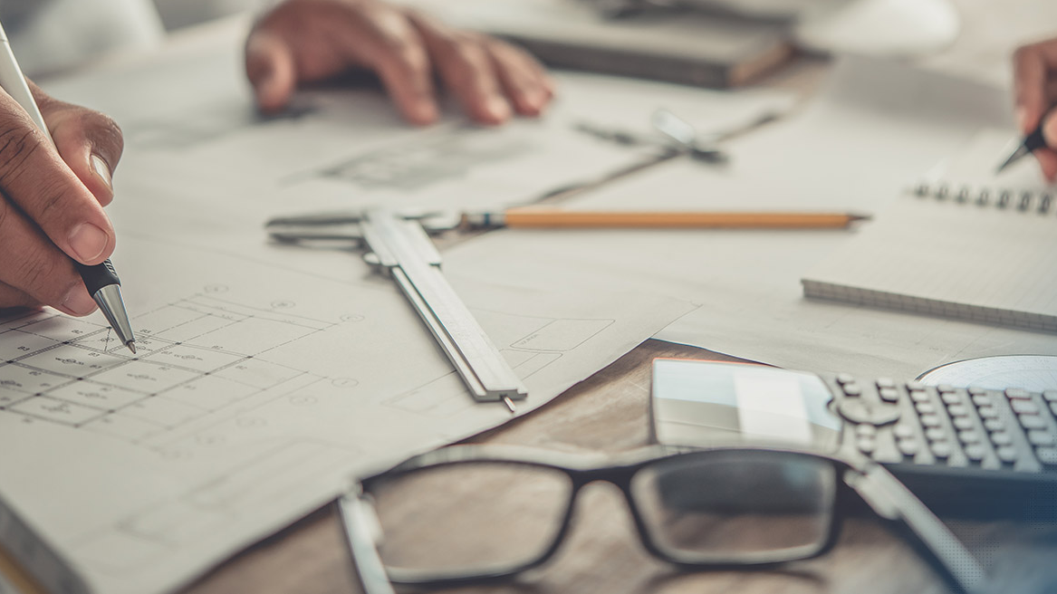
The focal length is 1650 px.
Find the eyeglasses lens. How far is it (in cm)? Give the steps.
Pixel: (467, 517)
Opposite edges: (383, 531), (568, 506)
Span in the image = √((568 - 383)² + (531 - 506)²) = 187 px
Real span ≈ 5.2 cm
Distance from the camera = focal length · real span / span in the image = 1650 · 5.2 / 187 = 45.9 cm
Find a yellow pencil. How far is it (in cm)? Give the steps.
Pixel: (658, 220)
Opposite edges: (462, 220), (866, 215)
Span in the image = √((866 - 462)² + (220 - 215)²) = 404 px
Real span ≈ 16.0 cm
Distance from the camera = focal length · real span / span in the image = 1650 · 16.0 / 404 = 65.3 cm
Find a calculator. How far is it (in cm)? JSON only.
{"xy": [908, 428], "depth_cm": 47.9}
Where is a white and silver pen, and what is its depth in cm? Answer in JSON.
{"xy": [24, 98], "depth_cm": 57.0}
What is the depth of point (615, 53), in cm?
91.2
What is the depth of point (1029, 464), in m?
0.46
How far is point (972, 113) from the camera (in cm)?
81.0
